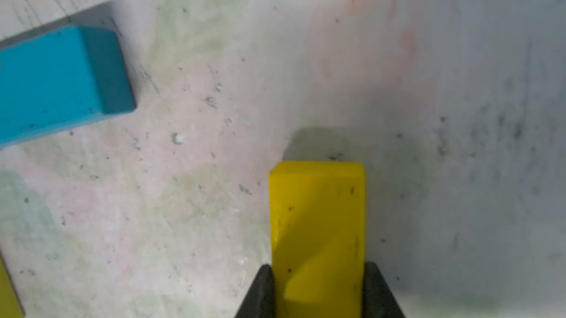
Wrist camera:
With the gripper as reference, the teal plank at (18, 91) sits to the left.
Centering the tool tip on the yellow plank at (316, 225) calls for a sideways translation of 0.001 m right.
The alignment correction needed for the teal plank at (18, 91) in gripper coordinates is 0.105 m left and 0.053 m up.
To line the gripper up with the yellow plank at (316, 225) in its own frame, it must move 0.025 m up.
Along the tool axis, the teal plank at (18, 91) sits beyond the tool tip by 0.027 m.
